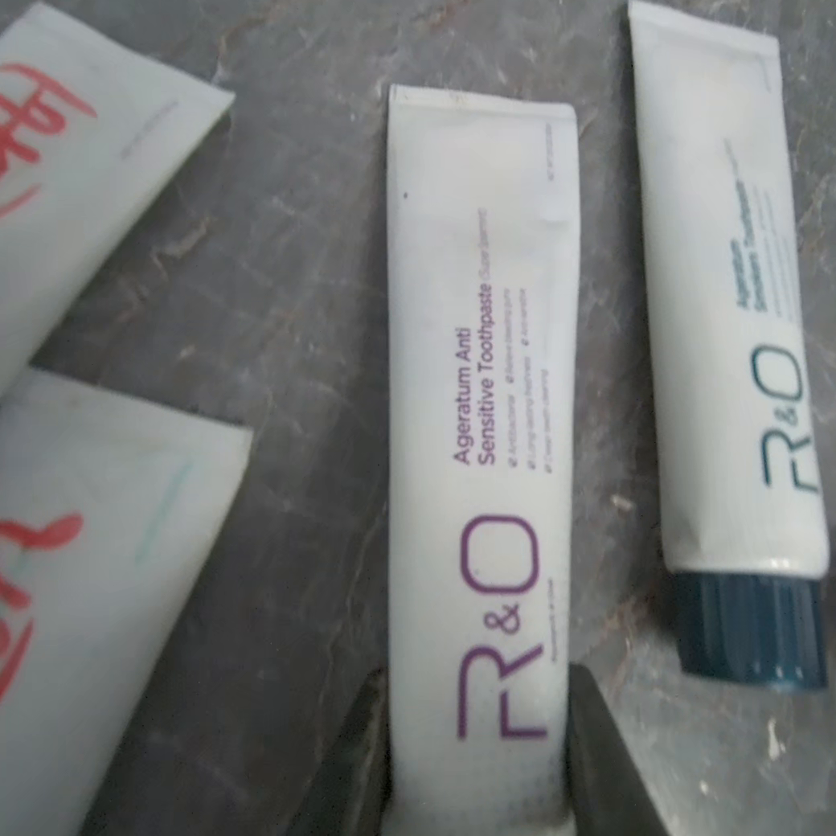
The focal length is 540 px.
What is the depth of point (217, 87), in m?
0.123
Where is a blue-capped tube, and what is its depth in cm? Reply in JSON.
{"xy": [733, 313], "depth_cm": 11.7}
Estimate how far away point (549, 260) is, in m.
0.126
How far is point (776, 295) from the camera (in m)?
0.119
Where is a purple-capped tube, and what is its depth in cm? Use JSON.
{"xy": [479, 406], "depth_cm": 10.9}
